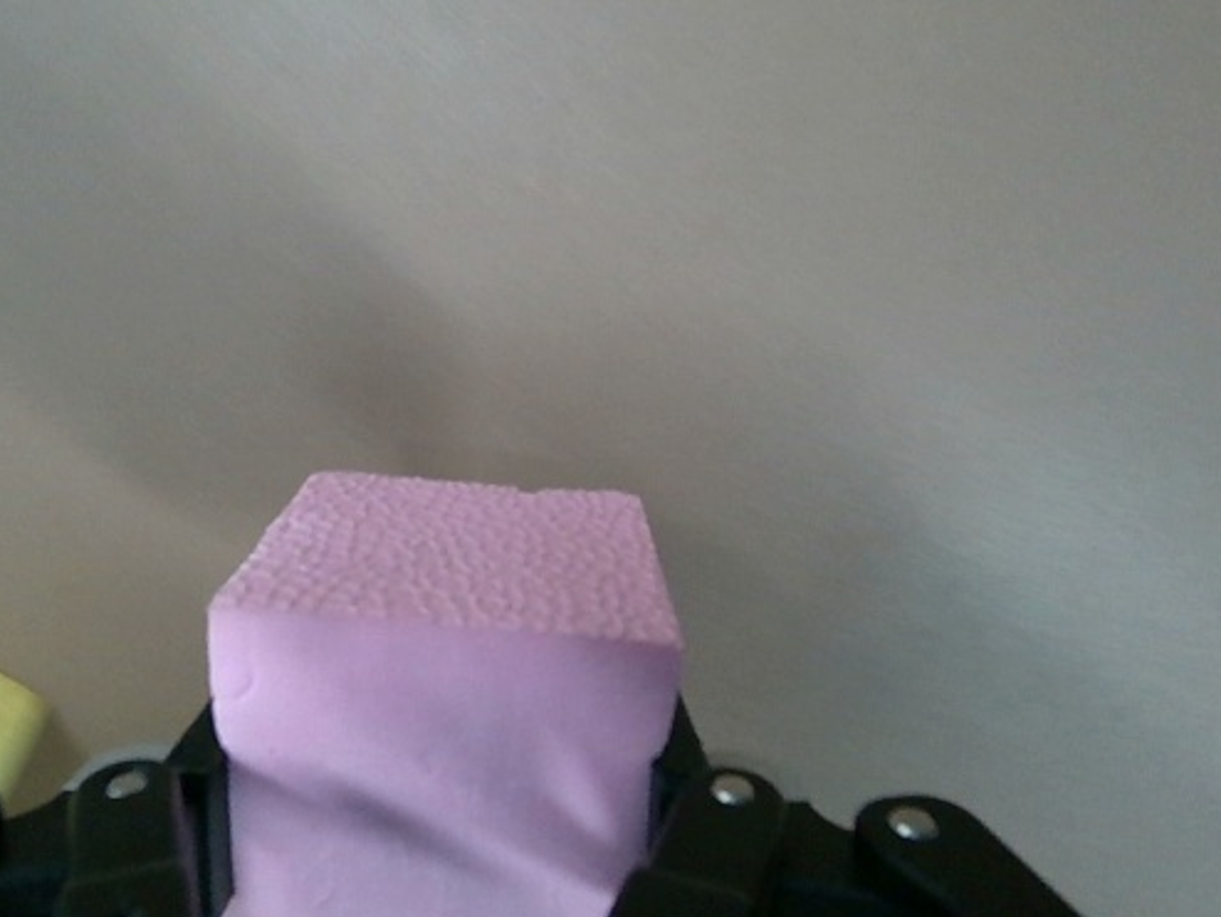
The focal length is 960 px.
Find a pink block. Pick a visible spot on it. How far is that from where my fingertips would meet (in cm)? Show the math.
Where the fingertips would meet: pixel (454, 728), depth ≈ 16.4 cm
Pink block: pixel (448, 658), depth ≈ 12.3 cm
Forward = object depth − fingertip depth = 12.3 − 16.4 = -4.1 cm
Right of the fingertips ≈ 0.2 cm
Down from the fingertips ≈ -2.5 cm
Straight-line distance = √(forward² + right² + down²) = √((-4.1)² + 0.2² + (-2.5)²) = 4.8 cm
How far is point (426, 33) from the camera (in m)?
0.235
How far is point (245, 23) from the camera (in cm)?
23.6
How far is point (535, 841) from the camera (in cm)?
12.6
